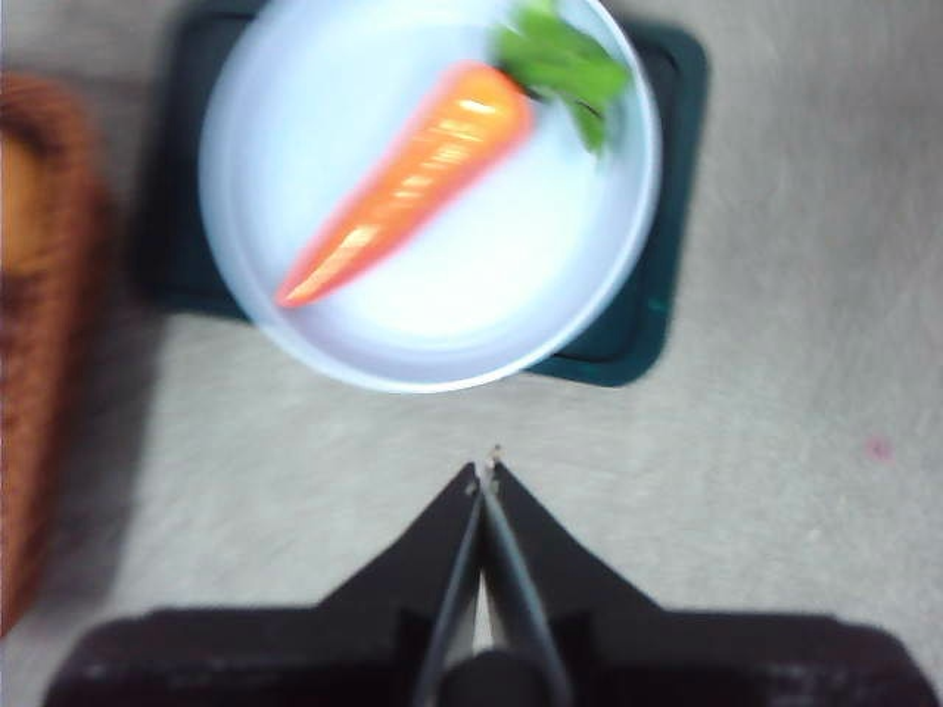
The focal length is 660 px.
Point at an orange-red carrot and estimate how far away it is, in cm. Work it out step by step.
Location: (476, 117)
Edges: (285, 306), (511, 80)
Size in the image = √((511 − 285)² + (306 − 80)²) = 320 px
Physical size ≈ 13.5 cm
Distance = focal length × physical size ÷ size in the image = 660 × 13.5 ÷ 320 = 27.8 cm
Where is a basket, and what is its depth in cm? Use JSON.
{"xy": [56, 221], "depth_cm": 27.7}
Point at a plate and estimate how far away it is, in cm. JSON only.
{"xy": [522, 261], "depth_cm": 29.0}
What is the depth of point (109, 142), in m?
0.346
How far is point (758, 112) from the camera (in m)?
0.280
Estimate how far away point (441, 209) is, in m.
0.297
